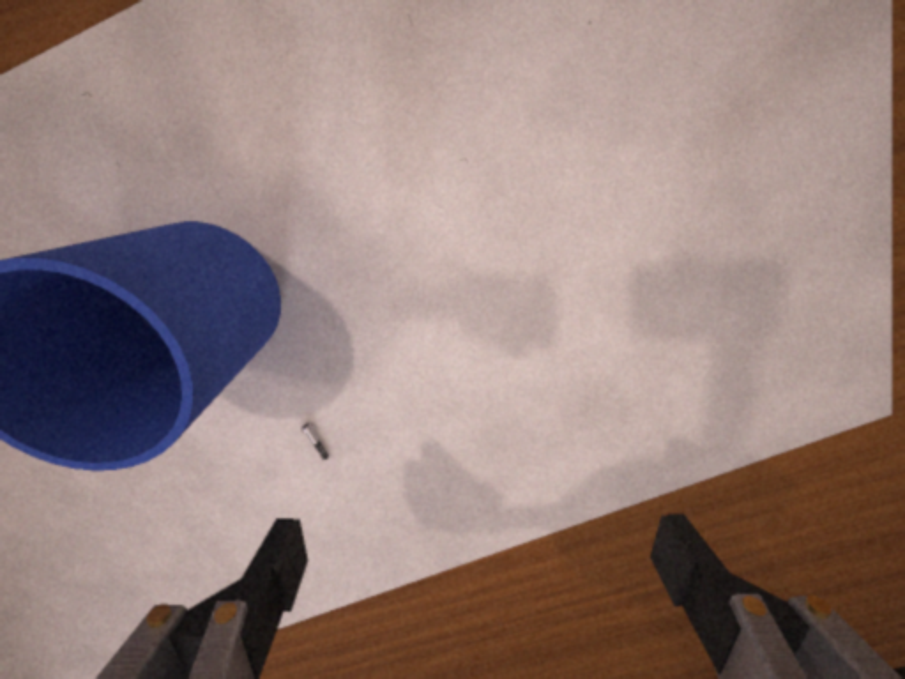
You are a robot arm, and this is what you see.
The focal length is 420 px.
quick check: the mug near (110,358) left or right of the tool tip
left

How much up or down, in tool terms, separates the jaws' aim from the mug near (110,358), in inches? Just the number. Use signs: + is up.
+1.3

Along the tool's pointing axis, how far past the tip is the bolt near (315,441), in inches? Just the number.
3.4

